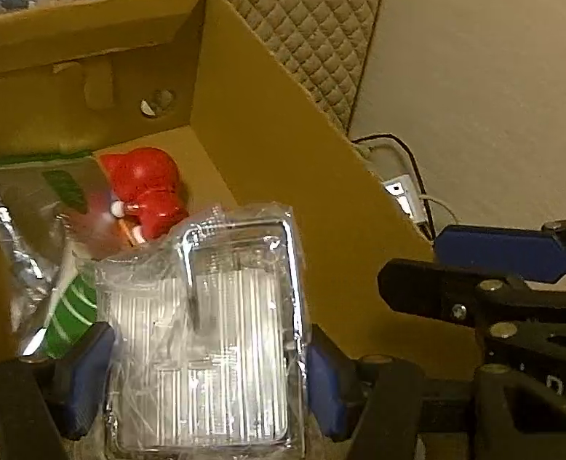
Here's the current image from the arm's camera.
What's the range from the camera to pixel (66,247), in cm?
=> 27.0
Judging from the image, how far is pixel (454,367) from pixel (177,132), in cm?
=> 28.2
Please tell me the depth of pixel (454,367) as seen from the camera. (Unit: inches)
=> 9.1
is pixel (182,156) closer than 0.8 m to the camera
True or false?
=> true
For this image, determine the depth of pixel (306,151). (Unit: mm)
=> 288
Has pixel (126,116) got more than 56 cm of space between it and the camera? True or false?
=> false
